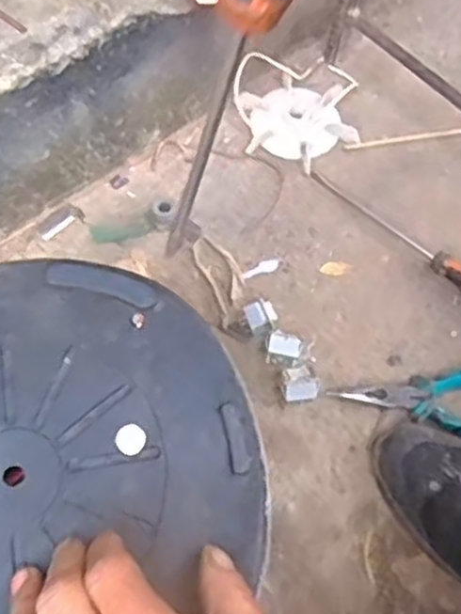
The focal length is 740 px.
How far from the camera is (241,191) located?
739 millimetres

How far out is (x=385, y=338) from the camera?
0.679 metres

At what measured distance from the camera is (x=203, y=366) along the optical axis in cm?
42.2

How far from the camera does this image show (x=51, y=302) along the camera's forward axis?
0.427m

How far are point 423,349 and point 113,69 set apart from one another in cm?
36.8

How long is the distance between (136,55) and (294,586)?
1.491 feet

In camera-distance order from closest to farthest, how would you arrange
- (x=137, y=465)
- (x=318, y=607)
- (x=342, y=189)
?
(x=137, y=465)
(x=318, y=607)
(x=342, y=189)

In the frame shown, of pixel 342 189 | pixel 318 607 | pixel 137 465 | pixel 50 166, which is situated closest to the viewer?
pixel 137 465

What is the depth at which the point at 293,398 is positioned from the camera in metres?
0.627

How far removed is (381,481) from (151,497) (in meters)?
0.281

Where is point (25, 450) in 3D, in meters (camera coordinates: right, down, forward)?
(-0.108, 0.076, 0.394)

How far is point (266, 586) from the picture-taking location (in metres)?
0.586

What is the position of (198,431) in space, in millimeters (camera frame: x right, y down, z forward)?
(-17, 66, 403)

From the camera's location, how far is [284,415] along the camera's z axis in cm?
63.8

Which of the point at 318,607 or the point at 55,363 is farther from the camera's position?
the point at 318,607

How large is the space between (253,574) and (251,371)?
283 mm

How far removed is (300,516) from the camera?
603 mm

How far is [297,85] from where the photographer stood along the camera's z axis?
806 mm

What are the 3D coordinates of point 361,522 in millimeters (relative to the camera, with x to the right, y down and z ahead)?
(102, 168, 608)

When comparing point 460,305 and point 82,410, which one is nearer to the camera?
point 82,410

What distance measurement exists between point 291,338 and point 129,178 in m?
0.238

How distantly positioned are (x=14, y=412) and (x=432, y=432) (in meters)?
0.357

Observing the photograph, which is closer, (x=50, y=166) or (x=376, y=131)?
(x=50, y=166)
